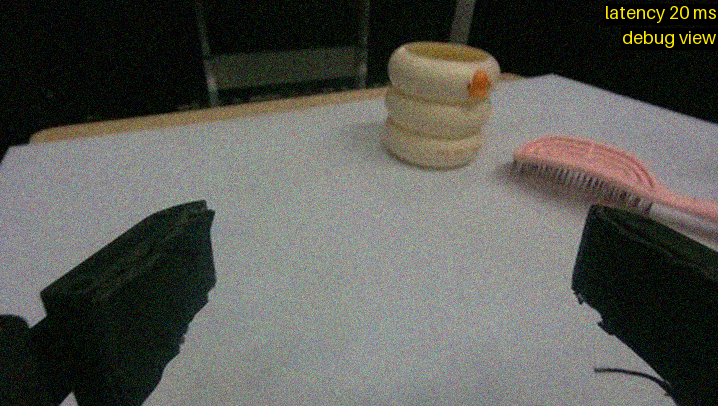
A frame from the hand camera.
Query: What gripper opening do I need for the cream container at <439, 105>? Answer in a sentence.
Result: Edge to edge, the cream container at <439, 105> spans 0.097 meters.
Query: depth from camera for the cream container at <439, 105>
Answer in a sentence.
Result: The camera depth at the cream container at <439, 105> is 0.321 meters.
